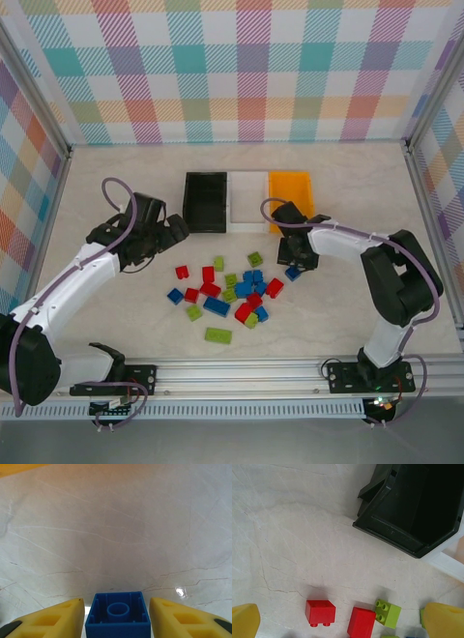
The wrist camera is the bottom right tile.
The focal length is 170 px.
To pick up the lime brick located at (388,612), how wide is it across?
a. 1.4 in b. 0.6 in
a. 1.4 in
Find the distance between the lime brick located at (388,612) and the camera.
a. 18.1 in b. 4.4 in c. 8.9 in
c. 8.9 in
